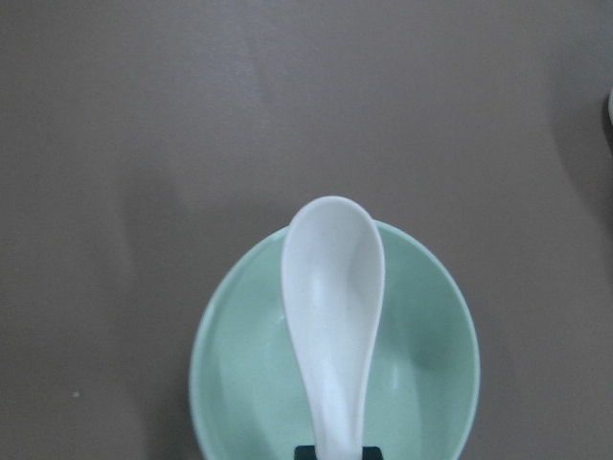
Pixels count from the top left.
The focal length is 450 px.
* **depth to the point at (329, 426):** 13.4 centimetres
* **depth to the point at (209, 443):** 17.6 centimetres
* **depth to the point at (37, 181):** 22.1 centimetres
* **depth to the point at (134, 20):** 25.4 centimetres
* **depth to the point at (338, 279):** 15.4 centimetres
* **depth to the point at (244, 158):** 25.8 centimetres
